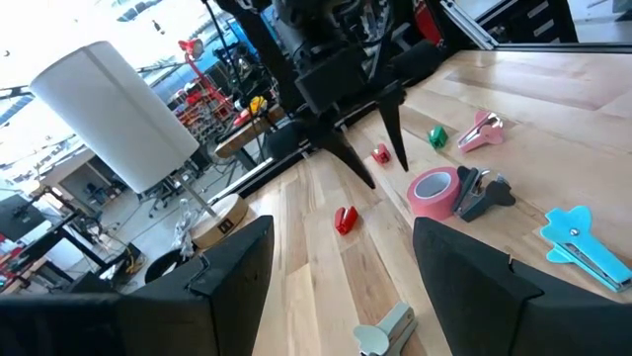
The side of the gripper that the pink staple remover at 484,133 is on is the right.
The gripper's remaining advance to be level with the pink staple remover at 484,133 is 28cm.
